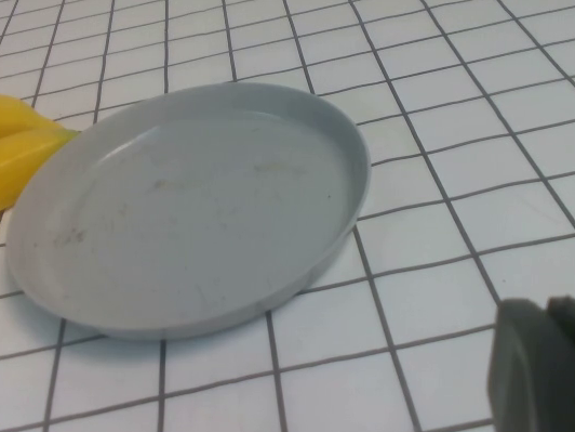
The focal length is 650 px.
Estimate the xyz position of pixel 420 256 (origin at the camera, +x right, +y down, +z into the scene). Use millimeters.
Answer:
(63, 19, 307)

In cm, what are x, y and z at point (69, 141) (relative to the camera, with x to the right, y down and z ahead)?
(-13.0, -4.5, 39.7)

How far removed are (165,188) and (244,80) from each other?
12.2 centimetres

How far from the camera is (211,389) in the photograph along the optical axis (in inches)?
10.75

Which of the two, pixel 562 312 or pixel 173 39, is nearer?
pixel 562 312

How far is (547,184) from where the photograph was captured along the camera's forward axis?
0.33 meters

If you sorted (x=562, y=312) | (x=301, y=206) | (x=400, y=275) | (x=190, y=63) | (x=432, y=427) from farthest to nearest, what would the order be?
1. (x=190, y=63)
2. (x=301, y=206)
3. (x=400, y=275)
4. (x=432, y=427)
5. (x=562, y=312)

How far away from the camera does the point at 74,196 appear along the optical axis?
0.38 m

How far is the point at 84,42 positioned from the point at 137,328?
0.34 metres

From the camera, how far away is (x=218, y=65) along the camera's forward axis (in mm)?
481

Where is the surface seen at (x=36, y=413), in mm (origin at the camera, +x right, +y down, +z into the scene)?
(-107, 84, 281)

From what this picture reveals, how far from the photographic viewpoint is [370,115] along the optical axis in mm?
400

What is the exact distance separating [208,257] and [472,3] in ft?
0.95

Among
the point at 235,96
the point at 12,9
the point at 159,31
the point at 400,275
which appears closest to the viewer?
the point at 400,275

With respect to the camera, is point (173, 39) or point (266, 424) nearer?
point (266, 424)

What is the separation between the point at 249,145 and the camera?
0.39 metres

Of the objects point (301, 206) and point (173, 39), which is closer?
point (301, 206)

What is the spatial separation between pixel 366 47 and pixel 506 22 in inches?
3.76

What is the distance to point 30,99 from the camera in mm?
492

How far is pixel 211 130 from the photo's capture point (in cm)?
40.9

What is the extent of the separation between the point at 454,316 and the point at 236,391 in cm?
9.7

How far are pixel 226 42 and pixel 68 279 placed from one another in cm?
24.7

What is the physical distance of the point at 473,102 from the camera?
39.1 centimetres
